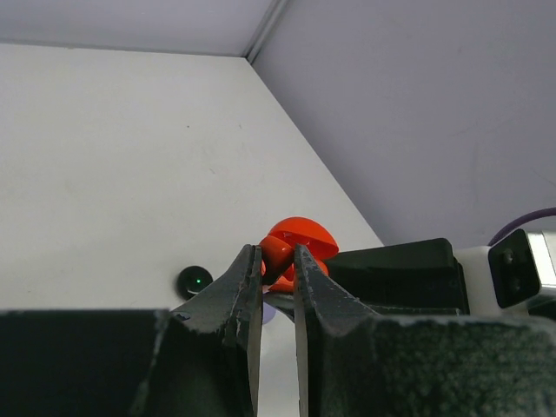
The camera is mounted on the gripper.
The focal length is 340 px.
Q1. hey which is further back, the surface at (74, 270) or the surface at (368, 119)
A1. the surface at (368, 119)

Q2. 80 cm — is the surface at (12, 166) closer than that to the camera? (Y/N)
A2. Y

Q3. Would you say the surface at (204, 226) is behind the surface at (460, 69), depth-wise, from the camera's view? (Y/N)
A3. N

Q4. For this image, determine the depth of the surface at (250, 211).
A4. 58 cm

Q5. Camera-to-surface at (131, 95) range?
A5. 57 cm

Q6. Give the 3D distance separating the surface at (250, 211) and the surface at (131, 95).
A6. 28 cm

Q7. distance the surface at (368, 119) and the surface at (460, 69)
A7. 19 cm

